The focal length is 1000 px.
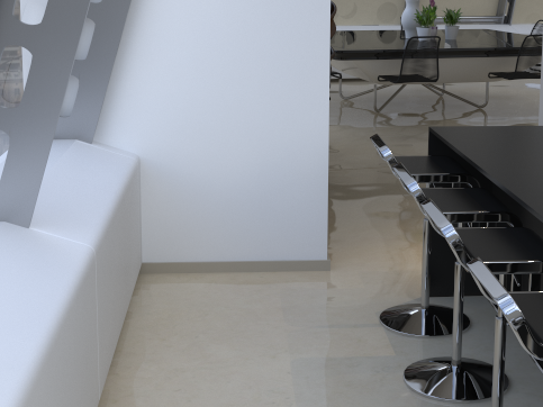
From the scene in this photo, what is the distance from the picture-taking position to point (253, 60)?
16.7 ft

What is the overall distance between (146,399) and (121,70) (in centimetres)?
189

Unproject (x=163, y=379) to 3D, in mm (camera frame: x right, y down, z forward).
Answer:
(-422, 691, 4037)

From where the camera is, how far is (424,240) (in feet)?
14.8

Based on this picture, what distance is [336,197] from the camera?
6.96 m

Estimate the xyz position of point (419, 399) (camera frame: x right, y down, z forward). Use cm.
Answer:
(57, 74, 383)

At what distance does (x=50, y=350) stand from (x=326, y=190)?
8.89ft

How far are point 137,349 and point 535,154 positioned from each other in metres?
1.87

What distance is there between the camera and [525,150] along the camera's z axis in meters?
4.18

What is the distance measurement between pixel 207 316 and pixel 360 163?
11.9 ft

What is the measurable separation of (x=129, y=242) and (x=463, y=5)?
404 inches

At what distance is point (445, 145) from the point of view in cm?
476

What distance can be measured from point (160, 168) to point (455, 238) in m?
2.50

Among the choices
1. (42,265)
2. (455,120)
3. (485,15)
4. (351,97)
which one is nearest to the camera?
(42,265)

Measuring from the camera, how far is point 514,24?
14113mm

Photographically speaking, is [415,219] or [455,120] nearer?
[415,219]

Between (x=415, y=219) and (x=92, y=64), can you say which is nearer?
(x=92, y=64)

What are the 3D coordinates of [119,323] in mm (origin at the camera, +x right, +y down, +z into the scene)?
(-641, 504, 4338)

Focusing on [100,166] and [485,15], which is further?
[485,15]

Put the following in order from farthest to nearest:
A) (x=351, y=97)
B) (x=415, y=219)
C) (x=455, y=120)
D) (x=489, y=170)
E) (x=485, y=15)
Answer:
(x=485, y=15)
(x=351, y=97)
(x=455, y=120)
(x=415, y=219)
(x=489, y=170)

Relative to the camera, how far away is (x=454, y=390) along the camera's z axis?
3.84m

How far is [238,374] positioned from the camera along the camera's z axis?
13.4 feet

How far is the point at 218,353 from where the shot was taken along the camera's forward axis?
428 centimetres
